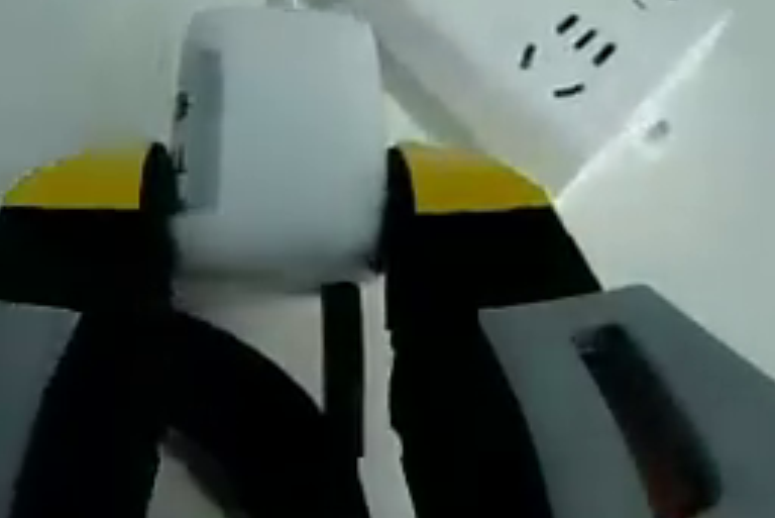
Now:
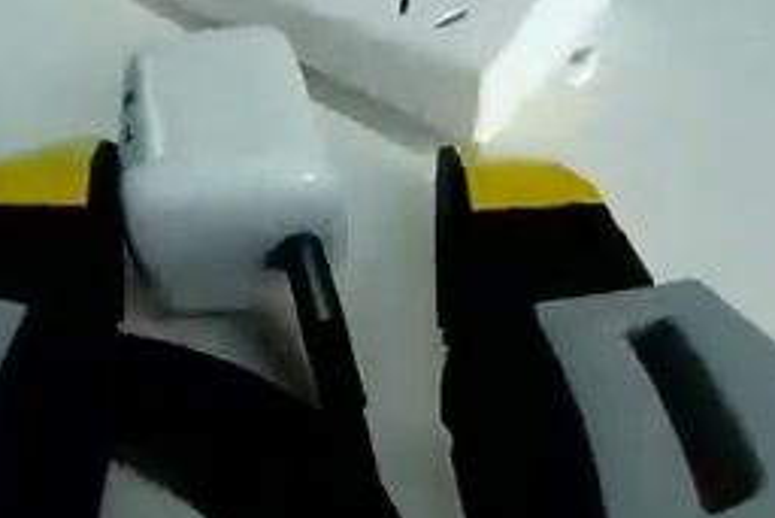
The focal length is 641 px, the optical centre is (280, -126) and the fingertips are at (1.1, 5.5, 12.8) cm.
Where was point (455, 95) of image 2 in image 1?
[556, 167]
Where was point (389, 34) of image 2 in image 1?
[507, 87]
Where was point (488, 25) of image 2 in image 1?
[604, 112]
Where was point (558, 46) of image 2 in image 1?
[647, 119]
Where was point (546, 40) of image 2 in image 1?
[642, 120]
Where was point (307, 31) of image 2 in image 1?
[419, 42]
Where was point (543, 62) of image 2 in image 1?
[631, 135]
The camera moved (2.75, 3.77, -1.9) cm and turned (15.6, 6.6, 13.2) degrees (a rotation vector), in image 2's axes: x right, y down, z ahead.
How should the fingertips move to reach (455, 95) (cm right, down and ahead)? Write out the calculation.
Match in image 1: (556, 167)
Lens distortion: too large to triangulate
Depth ≈ 13.7 cm
Right of the camera ≈ 4.0 cm
Down from the camera ≈ 5.1 cm
From the fingertips = (right, down, depth) - fingertips = (4.0, 5.1, 13.7) - (1.1, 5.5, 12.8) = (2.9, -0.4, 0.9) cm
Between the fingers? maybe
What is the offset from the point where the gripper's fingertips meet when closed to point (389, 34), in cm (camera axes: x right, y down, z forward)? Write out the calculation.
Match in image 1: (507, 87)
Lens distortion: large, but it mostly cancels out here
Corrected for the turn = (507, 87) rotated by (-15.6, -6.6, -13.2) degrees = (517, 232)
Shift in y = 232 - 34 = 198 px
Pixels from centre = 232 - (-126) = 358 px
Depth = (focal length * move down - pixels from centre * move ahead) / shift = (641 * 3.77 - 358 * (-1.9)) / 198 = (2416.57 - (-680.2)) / 198 = 3096.77 / 198 = 15.6 cm
Right of the camera ≈ 2.7 cm
Down from the camera ≈ 4.1 cm
From the fingertips = (right, down, depth) - fingertips = (2.7, 4.1, 15.6) - (1.1, 5.5, 12.8) = (1.6, -1.4, 2.8) cm
Between the fingers? no
